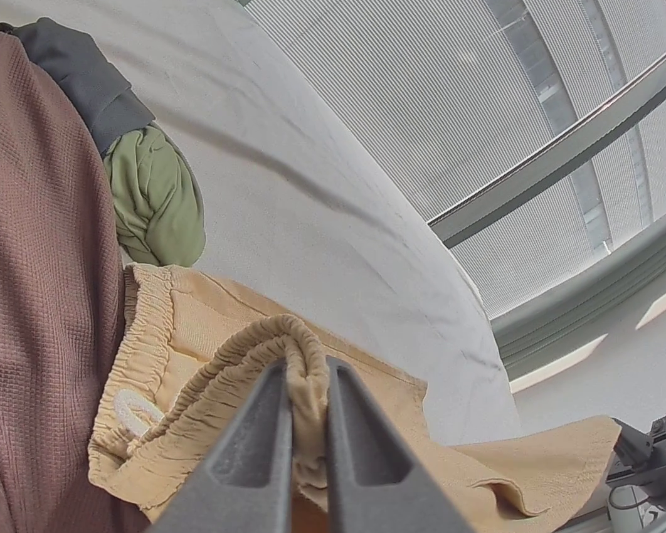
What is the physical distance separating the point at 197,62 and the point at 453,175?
122.4 centimetres

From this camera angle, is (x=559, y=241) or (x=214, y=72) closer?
(x=214, y=72)

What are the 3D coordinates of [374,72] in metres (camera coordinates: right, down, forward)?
(0.169, -0.718, 1.074)

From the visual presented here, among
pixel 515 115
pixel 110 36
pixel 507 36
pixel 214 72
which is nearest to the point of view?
pixel 110 36

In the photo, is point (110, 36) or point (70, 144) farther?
point (110, 36)

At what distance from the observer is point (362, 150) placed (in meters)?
1.083

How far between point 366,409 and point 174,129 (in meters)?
0.365

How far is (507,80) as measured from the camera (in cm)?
109.0

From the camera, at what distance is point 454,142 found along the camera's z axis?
1265 millimetres

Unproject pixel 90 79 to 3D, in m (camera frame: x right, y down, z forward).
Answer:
(-0.187, -0.135, 0.179)

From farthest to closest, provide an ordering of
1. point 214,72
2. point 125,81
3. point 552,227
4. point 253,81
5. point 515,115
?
point 552,227
point 515,115
point 253,81
point 214,72
point 125,81

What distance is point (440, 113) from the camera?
46.58 inches

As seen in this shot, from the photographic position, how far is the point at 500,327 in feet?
5.736

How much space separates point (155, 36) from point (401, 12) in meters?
0.966

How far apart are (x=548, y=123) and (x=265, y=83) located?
4.169ft

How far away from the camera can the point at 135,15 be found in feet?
1.067

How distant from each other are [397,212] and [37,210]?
0.982m

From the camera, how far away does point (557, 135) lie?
1.233 meters

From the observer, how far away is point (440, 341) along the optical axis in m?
0.748

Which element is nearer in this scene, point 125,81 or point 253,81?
point 125,81

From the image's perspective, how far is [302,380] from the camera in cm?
7.8

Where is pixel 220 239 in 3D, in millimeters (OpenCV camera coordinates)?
(-115, -25, 322)

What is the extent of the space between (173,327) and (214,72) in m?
0.450
